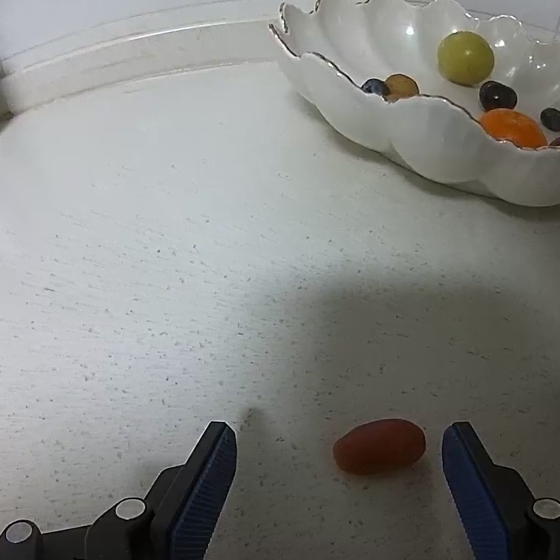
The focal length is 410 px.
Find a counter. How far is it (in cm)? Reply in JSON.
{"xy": [144, 283], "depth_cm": 17.0}
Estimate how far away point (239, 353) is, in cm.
15.5
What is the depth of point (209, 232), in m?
0.190
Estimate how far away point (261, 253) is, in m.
0.184
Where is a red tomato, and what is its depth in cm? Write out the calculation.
Pixel: (379, 445)
Edges: (334, 459), (425, 437)
Apparent size = sqrt((425 - 334)^2 + (459 - 437)^2) = 94 px
Physical size: about 3.0 cm
Depth = focal length * physical size / apparent size = 410 * 3.0 / 94 = 13.1 cm
